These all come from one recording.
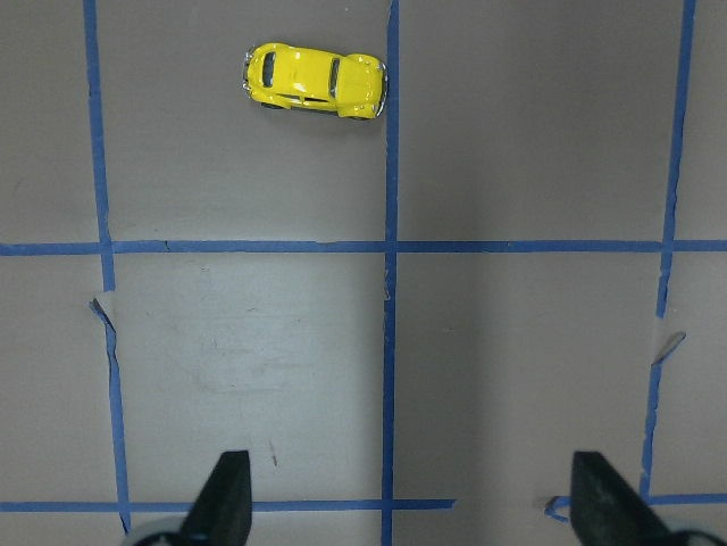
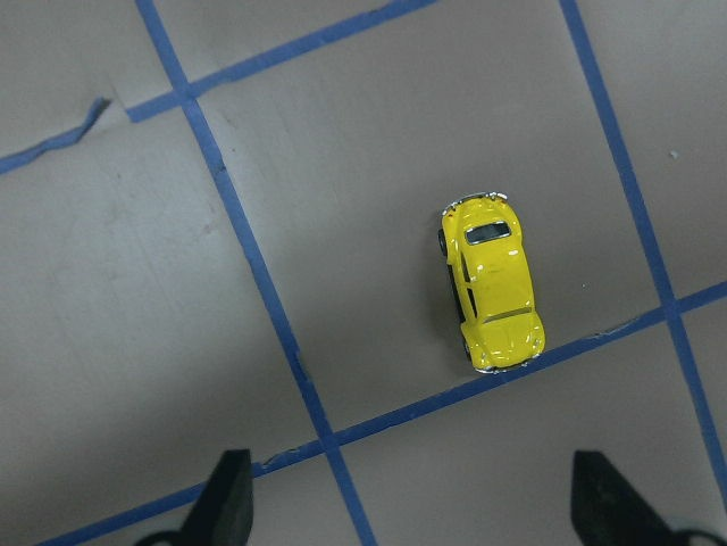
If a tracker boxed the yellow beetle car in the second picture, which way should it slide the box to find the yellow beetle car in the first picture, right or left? Left
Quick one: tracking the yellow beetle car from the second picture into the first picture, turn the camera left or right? Left
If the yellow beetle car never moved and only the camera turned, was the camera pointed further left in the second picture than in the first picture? Yes
